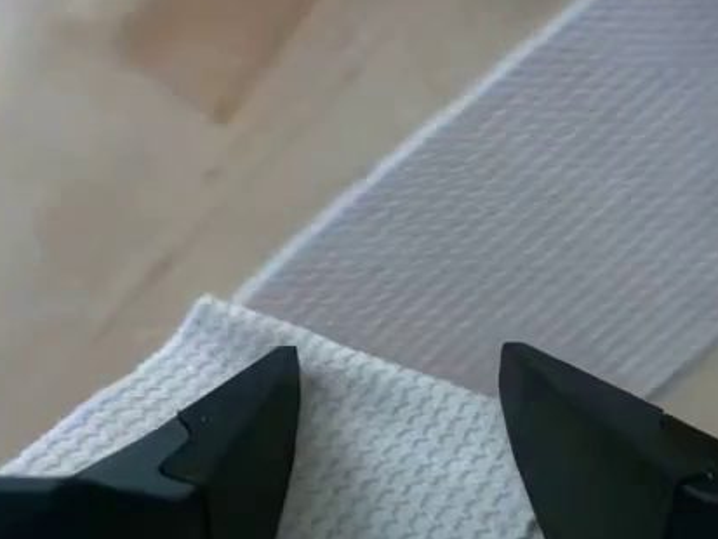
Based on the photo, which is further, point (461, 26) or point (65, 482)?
point (461, 26)

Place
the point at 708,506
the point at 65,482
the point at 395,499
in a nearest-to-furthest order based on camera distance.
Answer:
the point at 65,482 < the point at 708,506 < the point at 395,499

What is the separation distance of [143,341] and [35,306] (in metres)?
0.024

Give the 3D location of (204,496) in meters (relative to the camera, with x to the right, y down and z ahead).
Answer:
(-0.015, 0.023, 0.055)

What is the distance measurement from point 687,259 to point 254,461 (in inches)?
3.98

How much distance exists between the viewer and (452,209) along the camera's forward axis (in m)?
0.120

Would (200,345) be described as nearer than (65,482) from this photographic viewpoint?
No

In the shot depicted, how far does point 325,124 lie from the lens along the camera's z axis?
118mm

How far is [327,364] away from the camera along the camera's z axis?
11.7 cm

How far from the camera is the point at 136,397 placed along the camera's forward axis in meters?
0.114

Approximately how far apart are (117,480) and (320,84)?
8.8 centimetres

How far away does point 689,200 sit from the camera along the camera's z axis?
122mm

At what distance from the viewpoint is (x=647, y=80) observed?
0.398ft

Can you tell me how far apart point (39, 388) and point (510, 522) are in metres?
0.102

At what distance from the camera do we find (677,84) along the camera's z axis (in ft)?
0.399

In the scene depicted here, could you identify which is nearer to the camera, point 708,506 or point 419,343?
point 708,506

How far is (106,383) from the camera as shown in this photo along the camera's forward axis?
11.7 centimetres

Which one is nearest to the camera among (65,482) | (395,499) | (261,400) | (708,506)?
(65,482)

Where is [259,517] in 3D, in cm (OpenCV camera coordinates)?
(-1.4, 3.4, 7.7)

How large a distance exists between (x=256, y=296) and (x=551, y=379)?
61 millimetres

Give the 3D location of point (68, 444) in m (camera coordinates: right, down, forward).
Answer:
(-0.060, 0.036, 0.113)

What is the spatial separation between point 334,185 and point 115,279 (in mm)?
50

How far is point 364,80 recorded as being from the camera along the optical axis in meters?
0.119
